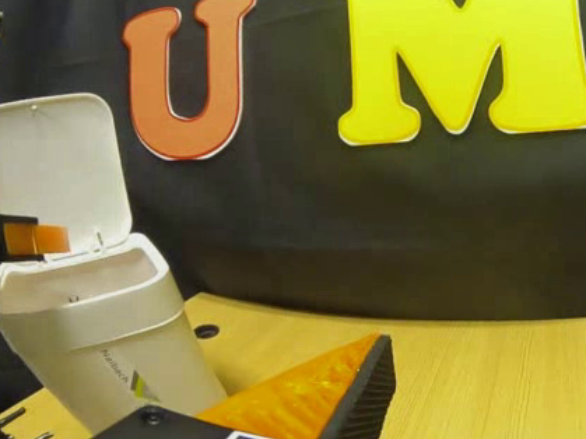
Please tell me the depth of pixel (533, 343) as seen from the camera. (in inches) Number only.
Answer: 23.3
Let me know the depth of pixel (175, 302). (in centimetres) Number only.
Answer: 43.4
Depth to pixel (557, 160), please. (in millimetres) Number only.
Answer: 478
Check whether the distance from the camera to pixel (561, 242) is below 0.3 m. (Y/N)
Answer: N.
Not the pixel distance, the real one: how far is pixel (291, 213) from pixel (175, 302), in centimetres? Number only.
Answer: 32.9
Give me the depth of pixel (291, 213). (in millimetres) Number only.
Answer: 721
